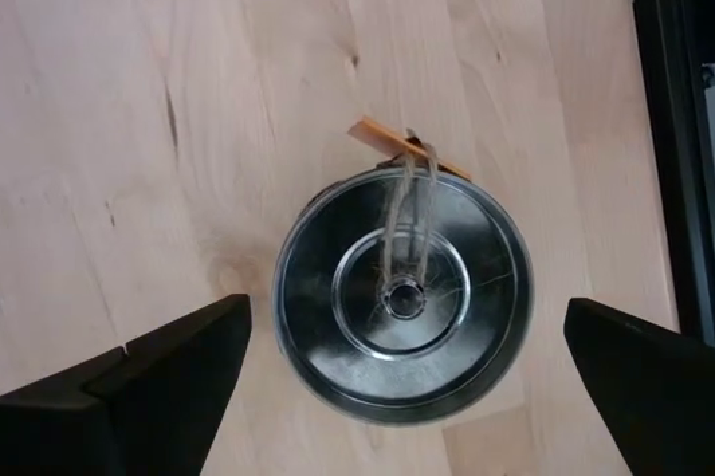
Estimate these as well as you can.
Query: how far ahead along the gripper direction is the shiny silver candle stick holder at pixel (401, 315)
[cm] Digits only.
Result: 1.4
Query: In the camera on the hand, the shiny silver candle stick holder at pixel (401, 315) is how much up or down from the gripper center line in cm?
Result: 0.8 down
